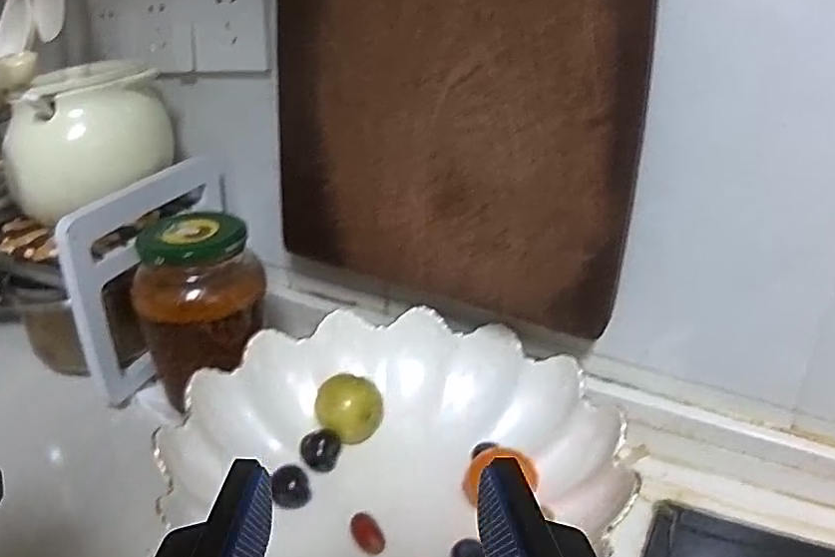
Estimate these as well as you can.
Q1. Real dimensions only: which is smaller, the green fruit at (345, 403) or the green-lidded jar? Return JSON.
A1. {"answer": "green fruit"}

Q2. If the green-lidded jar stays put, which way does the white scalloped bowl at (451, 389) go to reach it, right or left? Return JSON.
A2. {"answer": "left"}

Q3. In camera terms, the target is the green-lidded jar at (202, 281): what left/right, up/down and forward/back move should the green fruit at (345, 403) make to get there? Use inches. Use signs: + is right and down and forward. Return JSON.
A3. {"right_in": -3.9, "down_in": -3.2, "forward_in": 0.0}

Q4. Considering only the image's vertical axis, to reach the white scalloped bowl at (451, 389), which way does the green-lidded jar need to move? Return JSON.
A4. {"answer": "down"}

